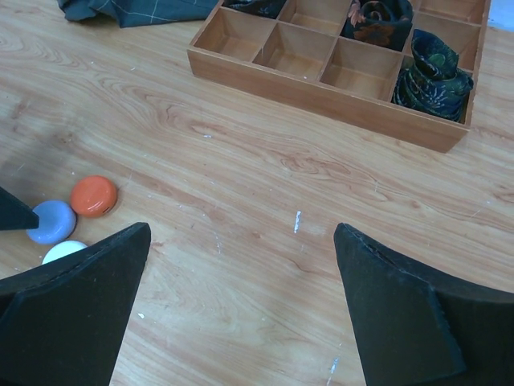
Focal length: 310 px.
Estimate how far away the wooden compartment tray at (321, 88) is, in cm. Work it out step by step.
Actual size ≈ 35.1 cm
Opposite edges: (196, 76), (477, 76)
Apparent size = 477 − 196 = 281 px
Distance from the camera = focal length × actual size / apparent size = 310 × 35.1 / 281 = 38.7 cm
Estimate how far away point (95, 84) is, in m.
0.437
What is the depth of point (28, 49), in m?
0.468
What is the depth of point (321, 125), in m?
0.399
